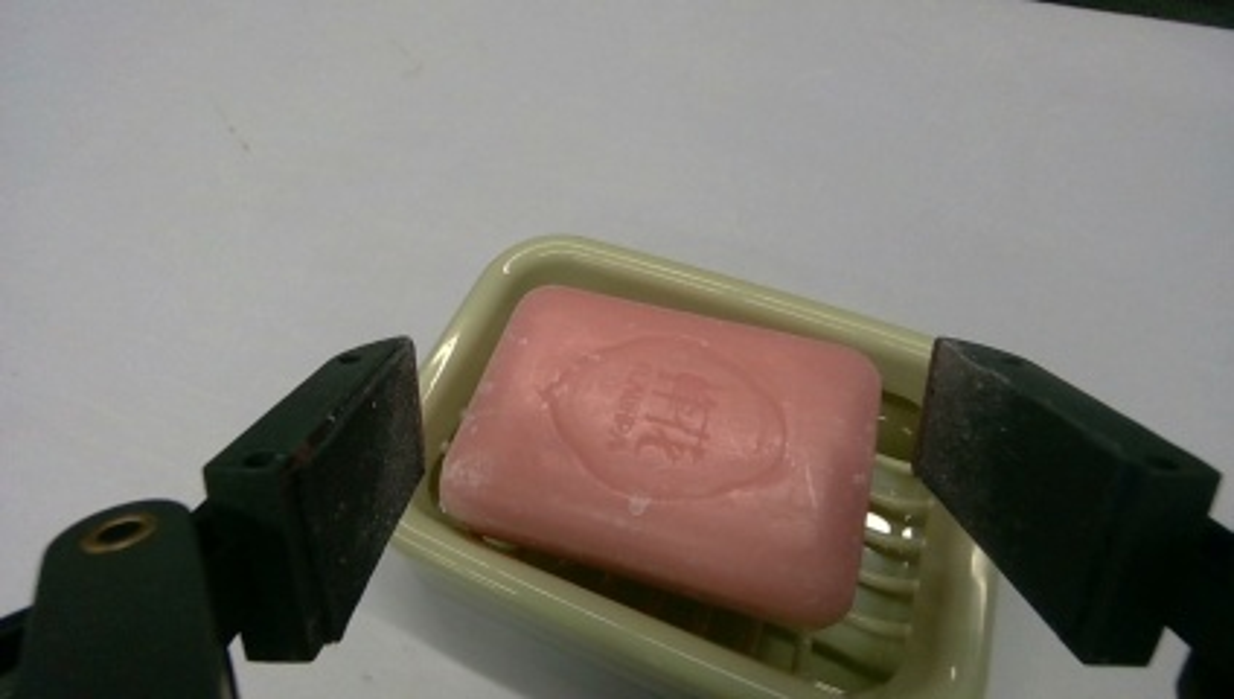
In real life, the soap bar is about 3.0 inches long.
Measured across, the soap bar comes to 2.0 inches.
The camera sees the soap dish at a depth of 4.5 inches.
The direct distance between the soap bar seen at <662, 452> and the soap dish seen at <906, 648> works out to 2.2 inches.
